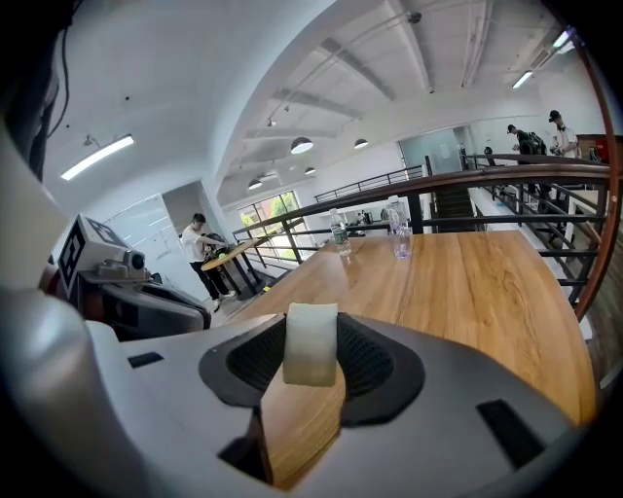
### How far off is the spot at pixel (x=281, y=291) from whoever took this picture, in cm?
59.5 cm

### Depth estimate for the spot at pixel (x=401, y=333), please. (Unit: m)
0.062 m

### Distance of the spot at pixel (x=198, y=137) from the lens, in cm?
211.2 cm

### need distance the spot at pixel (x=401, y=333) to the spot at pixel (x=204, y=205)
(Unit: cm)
383.8 cm

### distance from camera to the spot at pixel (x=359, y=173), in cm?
543.7 cm

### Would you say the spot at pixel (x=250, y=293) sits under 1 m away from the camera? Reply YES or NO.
NO

